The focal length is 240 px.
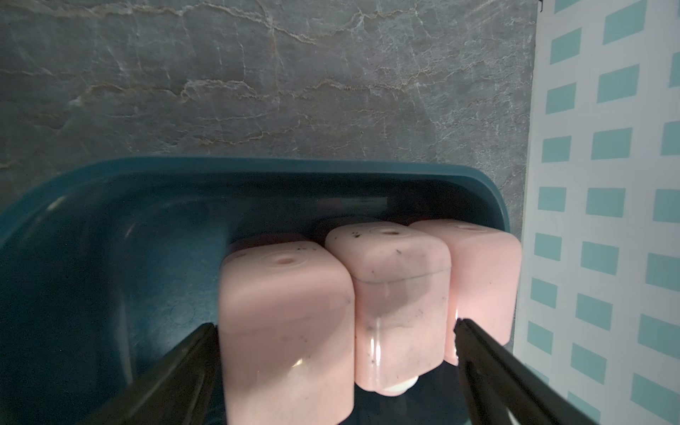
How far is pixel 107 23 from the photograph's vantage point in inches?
4.79

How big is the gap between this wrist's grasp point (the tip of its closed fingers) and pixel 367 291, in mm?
22

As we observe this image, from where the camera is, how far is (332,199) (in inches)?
6.92

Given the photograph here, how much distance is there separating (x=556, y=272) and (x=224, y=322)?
0.405 m

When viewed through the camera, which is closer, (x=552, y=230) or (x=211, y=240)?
(x=211, y=240)

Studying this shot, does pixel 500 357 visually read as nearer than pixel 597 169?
Yes

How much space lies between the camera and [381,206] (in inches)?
7.62

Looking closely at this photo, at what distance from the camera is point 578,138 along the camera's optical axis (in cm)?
28.8

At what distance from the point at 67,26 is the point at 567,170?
0.465 meters

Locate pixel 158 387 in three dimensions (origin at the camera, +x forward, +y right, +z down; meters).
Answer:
(0.067, -0.050, 0.048)

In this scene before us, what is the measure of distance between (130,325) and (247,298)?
10.2cm

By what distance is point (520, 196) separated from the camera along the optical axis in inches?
10.67

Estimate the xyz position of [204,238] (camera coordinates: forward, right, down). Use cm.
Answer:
(14.5, -7.9, 1.9)

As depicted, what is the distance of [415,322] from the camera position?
0.367 feet

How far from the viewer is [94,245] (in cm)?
11.1

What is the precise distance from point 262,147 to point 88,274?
10.4 centimetres

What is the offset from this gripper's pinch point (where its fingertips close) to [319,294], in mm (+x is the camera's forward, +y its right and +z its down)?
(-4, -6, -19)

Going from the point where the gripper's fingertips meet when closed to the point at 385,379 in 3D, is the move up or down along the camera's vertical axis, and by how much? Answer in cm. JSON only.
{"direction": "down", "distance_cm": 2.4}

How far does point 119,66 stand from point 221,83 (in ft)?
0.160

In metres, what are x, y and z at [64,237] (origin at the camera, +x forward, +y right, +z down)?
(0.091, -0.104, 0.011)

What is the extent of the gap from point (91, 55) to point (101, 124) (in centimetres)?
3.2

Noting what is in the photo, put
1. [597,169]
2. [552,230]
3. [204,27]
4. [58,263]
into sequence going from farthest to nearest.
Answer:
1. [552,230]
2. [597,169]
3. [204,27]
4. [58,263]

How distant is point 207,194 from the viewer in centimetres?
14.2

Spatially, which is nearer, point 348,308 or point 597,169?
point 348,308

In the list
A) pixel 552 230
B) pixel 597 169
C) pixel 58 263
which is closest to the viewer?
pixel 58 263

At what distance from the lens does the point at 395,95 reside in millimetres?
194

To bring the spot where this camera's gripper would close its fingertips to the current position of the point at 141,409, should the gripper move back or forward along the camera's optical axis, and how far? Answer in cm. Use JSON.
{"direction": "back", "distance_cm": 3.4}
